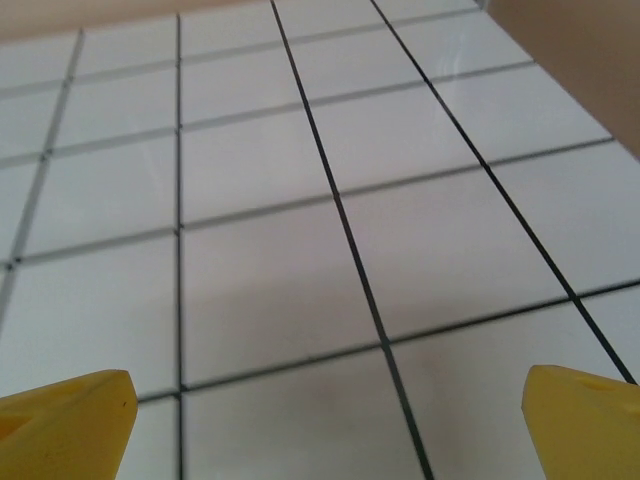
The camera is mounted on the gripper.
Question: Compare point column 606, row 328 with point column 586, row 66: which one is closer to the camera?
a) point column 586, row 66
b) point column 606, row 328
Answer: b

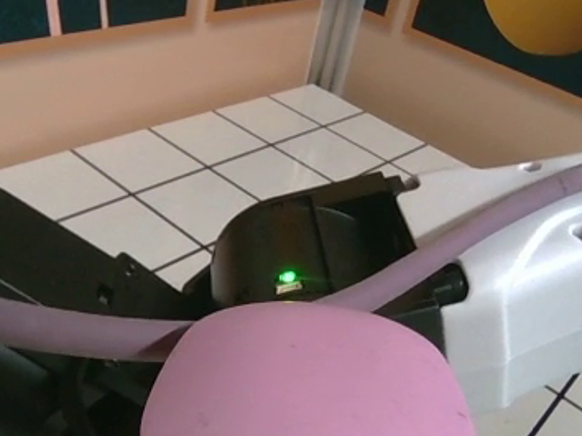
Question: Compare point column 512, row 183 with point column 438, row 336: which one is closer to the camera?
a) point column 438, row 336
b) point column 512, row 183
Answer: a

